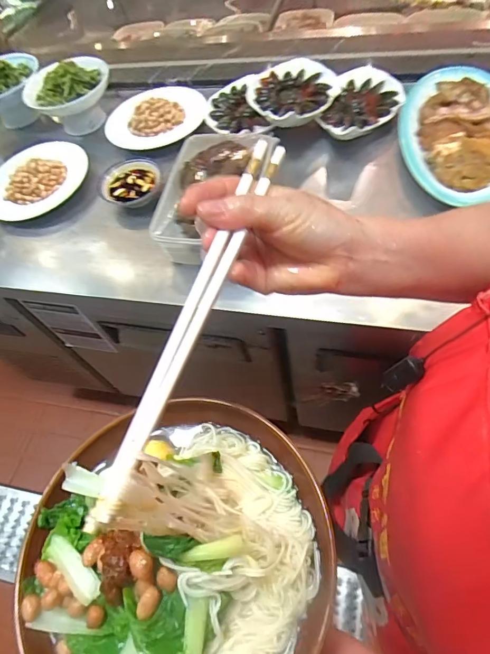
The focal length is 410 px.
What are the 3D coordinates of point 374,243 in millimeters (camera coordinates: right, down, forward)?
(89, -58, 287)

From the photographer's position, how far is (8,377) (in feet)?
4.909

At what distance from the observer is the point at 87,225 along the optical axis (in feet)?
2.597

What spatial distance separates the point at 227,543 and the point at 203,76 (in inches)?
38.59

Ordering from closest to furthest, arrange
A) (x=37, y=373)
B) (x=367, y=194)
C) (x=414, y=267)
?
(x=414, y=267) → (x=367, y=194) → (x=37, y=373)

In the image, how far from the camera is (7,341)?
3.335 ft

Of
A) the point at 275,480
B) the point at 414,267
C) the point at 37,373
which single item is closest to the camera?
the point at 275,480

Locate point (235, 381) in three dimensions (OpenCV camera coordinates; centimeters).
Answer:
(-2.2, 12.2, 93.3)

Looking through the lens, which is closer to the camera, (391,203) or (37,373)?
(391,203)

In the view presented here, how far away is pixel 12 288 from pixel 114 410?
0.766 m

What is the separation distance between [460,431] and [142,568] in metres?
0.176

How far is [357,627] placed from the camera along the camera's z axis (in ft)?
3.485

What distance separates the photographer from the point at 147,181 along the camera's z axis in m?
0.791

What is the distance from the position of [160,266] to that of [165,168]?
200 millimetres

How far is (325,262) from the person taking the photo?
275 millimetres

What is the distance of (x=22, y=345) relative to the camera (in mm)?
1027

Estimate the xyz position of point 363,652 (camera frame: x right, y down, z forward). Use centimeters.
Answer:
(6.5, 17.7, 22.6)

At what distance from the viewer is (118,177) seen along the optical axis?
77.6cm

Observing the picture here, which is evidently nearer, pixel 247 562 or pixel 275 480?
pixel 247 562

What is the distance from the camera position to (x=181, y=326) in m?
0.215

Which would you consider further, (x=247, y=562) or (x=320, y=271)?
(x=320, y=271)

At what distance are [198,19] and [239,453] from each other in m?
1.618

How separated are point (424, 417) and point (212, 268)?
15.7 centimetres
